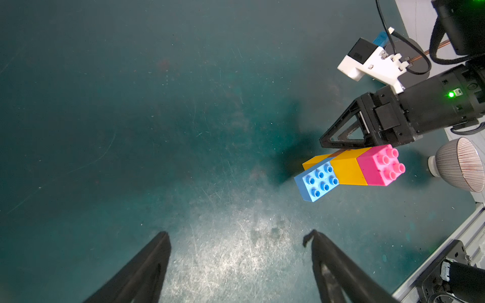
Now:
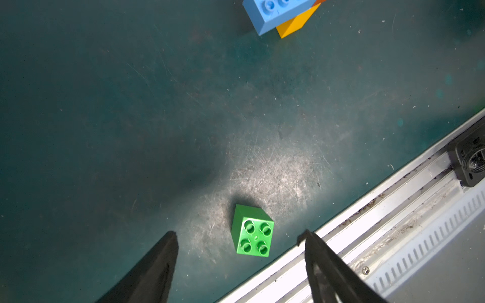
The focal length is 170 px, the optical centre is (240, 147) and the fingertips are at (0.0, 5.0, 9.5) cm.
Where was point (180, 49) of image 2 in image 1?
[242, 182]
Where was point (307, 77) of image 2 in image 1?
[325, 214]
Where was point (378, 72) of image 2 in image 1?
[369, 215]
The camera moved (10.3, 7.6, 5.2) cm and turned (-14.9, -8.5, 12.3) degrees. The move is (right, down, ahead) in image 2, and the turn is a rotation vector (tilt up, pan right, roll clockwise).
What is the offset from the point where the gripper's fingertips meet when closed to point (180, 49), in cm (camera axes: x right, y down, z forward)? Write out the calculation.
In image 1: (242, 182)
Lens distortion: small
Without the rotation = (242, 182) rotated by (14.9, 8.5, -12.3) degrees = (270, 134)
Parallax in x = 270 - 180 = 90 px
Pixels from centre = 270 - 240 = 30 px
Depth = (focal length × move right - pixels from centre × move ahead) / parallax = (170 × 10.3 - 30 × 5.2) / 90 = (1751 - 156) / 90 = 1595 / 90 = 17.7 cm
Right of the camera ≈ -6.2 cm
Down from the camera ≈ -9.6 cm
From the fingertips = (right, down, depth) - fingertips = (-6.2, -9.6, 17.7) - (0.0, 5.0, 9.5) = (-6.2, -14.6, 8.2) cm
Would closing now pinch that exact spot? no
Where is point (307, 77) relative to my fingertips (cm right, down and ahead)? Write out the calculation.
In image 1: (325, 214)
Lens distortion: small, but non-square pixels can throw off triangulation
Depth ≈ 20.7 cm
Right of the camera ≈ 8.2 cm
Down from the camera ≈ -8.1 cm
From the fingertips = (right, down, depth) - fingertips = (8.2, -8.1, 20.7) - (0.0, 5.0, 9.5) = (8.2, -13.1, 11.2) cm
Would closing now pinch that exact spot? no
